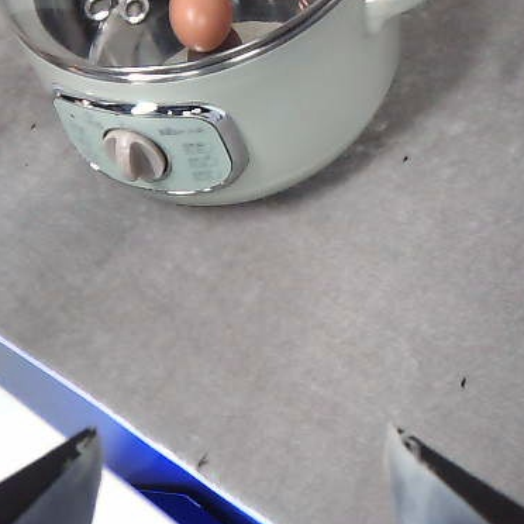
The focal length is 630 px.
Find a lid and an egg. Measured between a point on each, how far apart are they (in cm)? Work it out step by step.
Lid: at (97, 31), depth ≈ 45.2 cm
Egg: at (202, 13), depth ≈ 40.9 cm
Offset in the image plane ≈ 7.8 cm
Depth offset = 45.2 - 40.9 = 4.3 cm
Total distance = √(offset in the image plane² + depth offset²) = √(7.8² + 4.3²) = 8.9 cm
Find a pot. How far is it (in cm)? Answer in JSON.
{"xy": [230, 126], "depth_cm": 35.1}
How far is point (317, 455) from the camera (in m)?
0.369
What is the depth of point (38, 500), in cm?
9.5
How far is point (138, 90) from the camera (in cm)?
33.5
